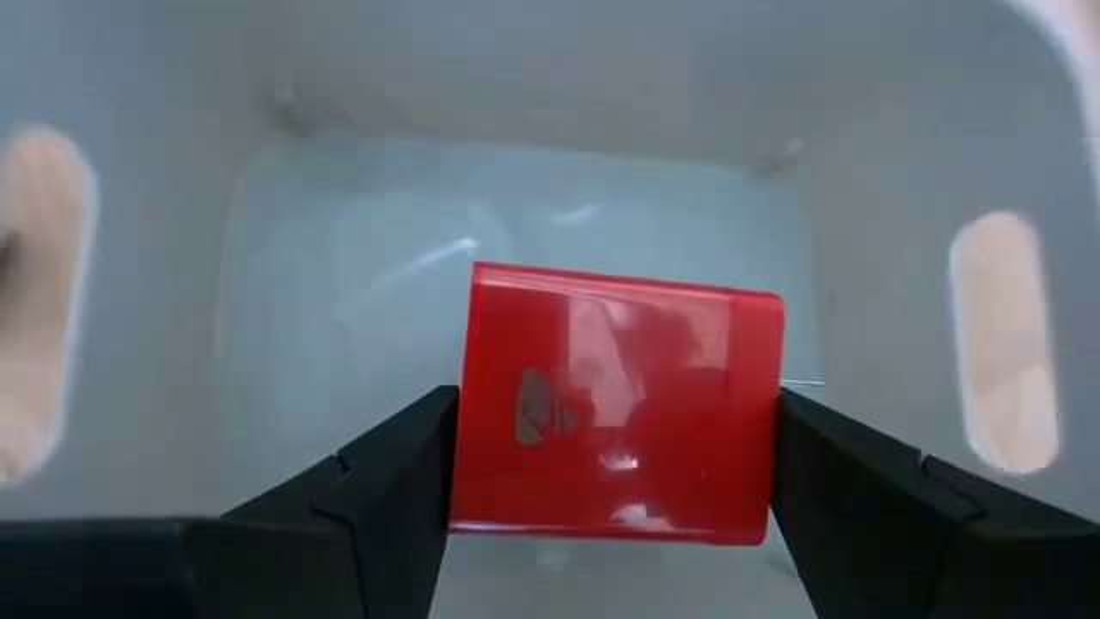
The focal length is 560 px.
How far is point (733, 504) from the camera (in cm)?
8.5
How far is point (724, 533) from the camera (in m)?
0.084
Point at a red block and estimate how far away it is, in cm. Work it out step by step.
Position in the image: (621, 377)
Edge pixels: (607, 538), (630, 279)
Span in the image = √((630 - 607)² + (538 - 279)²) = 260 px
Real span ≈ 3.9 cm
Depth = focal length × real span / span in the image = 560 × 3.9 / 260 = 8.4 cm
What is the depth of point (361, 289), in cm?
15.5
